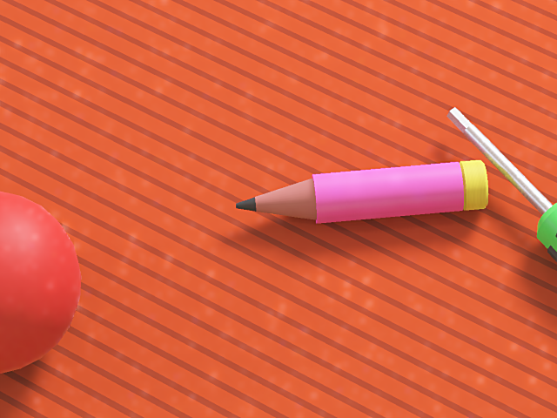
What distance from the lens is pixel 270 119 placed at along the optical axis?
73.2 cm

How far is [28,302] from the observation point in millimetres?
636

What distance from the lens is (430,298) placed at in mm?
690

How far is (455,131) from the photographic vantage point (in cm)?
72.8

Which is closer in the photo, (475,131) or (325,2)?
(475,131)

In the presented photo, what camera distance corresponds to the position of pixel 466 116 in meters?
0.731

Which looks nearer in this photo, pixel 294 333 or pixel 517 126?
pixel 294 333

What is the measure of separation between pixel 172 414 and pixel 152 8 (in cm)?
17.8

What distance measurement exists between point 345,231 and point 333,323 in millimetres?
39

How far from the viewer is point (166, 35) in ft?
2.472

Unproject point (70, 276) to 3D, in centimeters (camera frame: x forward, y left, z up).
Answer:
(65.0, 7.0, -2.3)

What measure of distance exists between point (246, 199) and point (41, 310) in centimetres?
9.8

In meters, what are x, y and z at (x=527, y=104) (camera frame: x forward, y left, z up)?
(0.734, -0.095, 0.040)

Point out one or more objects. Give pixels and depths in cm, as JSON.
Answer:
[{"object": "marker", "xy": [379, 193], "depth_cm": 69.4}]

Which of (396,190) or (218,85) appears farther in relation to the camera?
(218,85)

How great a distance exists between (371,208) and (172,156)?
81 mm

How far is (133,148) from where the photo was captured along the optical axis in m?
0.725

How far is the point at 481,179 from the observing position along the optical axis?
2.282ft
